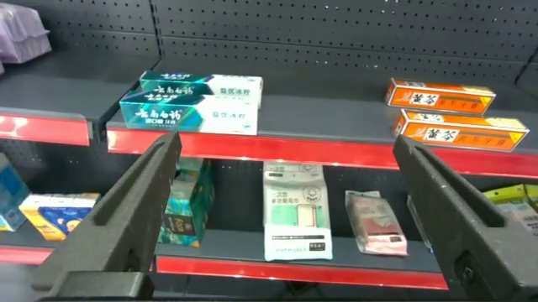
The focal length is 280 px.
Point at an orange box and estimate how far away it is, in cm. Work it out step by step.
Pixel: (462, 131)
Edges: (459, 147), (462, 115)
Size in the image = sqrt((462 - 459)^2 + (147 - 115)^2) = 32 px
True size: about 5.2 cm
Depth = focal length * true size / size in the image = 280 * 5.2 / 32 = 45.5 cm
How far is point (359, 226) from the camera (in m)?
0.768
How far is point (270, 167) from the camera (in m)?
0.781
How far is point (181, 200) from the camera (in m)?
0.587
